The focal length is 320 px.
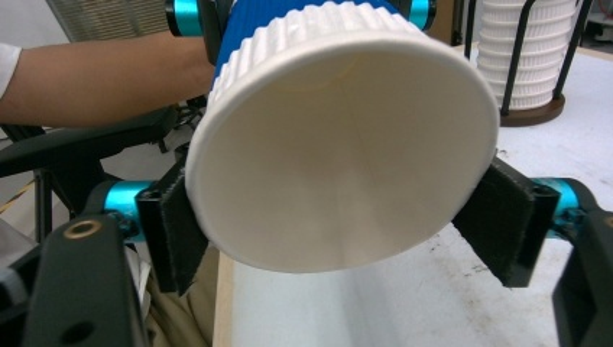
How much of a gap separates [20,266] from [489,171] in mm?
113

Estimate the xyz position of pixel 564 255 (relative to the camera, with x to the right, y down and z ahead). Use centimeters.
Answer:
(16.3, 5.2, 19.7)

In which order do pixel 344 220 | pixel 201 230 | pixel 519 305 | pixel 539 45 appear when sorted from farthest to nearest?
pixel 539 45 → pixel 519 305 → pixel 344 220 → pixel 201 230

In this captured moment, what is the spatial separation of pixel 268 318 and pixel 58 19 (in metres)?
2.696

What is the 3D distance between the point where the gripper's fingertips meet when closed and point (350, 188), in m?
0.007

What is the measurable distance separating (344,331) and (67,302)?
164mm

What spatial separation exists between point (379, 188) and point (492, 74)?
0.298 metres

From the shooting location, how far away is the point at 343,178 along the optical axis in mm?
116

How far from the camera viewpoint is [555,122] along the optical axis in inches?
12.61

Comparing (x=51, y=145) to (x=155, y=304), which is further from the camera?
(x=51, y=145)

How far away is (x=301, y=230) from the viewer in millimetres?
104

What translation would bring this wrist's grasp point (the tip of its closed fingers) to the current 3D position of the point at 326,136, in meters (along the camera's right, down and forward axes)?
(-0.001, -0.020, 0.008)

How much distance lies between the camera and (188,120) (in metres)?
2.196

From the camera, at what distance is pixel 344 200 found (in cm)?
11.3

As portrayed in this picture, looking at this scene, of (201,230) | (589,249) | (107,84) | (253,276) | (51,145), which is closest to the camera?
(589,249)

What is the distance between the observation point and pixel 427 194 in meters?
0.098

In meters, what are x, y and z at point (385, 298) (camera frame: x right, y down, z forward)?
(0.049, 0.078, 0.195)

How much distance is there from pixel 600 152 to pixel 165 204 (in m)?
0.350

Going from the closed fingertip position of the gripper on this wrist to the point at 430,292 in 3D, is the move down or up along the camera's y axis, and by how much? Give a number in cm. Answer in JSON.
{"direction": "down", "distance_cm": 6.7}

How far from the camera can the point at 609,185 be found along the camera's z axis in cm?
23.8

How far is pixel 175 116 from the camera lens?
0.418 meters

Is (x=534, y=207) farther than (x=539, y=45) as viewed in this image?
No

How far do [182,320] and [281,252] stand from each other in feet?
0.864

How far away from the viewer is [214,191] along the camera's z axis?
0.082 m

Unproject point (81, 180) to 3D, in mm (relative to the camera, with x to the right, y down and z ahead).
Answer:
(-292, 9, 405)

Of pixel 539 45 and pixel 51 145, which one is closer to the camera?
pixel 539 45

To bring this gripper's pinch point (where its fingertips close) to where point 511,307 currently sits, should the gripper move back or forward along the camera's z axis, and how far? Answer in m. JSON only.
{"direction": "forward", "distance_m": 0.064}
